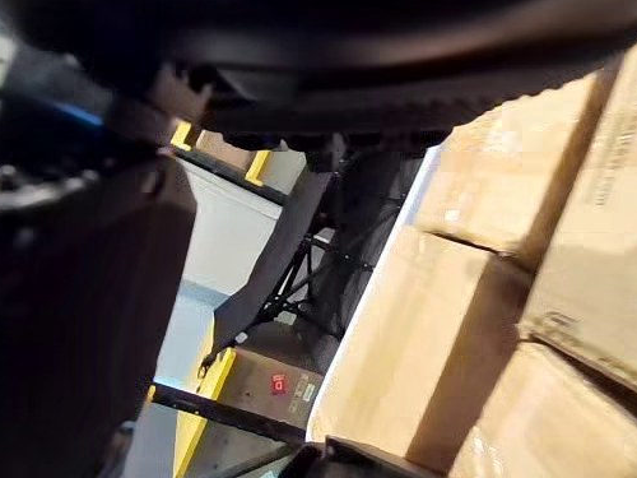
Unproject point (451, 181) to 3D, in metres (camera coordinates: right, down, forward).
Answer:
(0.117, -0.051, 0.340)

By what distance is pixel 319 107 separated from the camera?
0.068m

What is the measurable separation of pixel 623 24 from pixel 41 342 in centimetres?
10.1

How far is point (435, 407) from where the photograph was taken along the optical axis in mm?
263

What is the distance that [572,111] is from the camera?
0.813 feet

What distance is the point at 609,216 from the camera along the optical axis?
0.206m

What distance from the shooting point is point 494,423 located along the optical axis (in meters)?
0.237

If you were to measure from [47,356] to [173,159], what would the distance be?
1.59 inches

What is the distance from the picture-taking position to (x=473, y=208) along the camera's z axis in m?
0.303

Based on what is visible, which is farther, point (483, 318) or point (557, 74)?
point (483, 318)

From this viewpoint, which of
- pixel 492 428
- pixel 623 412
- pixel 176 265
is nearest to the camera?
pixel 176 265

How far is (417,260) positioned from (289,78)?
287 millimetres

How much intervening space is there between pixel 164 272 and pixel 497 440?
0.230m

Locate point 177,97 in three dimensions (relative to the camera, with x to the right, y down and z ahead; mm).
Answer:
(-23, -24, 62)

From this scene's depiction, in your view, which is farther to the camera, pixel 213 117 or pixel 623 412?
pixel 623 412

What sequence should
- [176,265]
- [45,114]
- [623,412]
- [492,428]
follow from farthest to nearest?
1. [492,428]
2. [623,412]
3. [176,265]
4. [45,114]

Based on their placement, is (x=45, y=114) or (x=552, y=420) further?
(x=552, y=420)

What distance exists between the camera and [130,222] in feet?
0.217

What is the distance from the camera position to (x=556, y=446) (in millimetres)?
198

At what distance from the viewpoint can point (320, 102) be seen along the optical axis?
6.6 centimetres

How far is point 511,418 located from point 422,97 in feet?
0.732

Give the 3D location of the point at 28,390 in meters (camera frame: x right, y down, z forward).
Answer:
(-0.049, 0.026, 0.065)

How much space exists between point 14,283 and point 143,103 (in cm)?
3.3
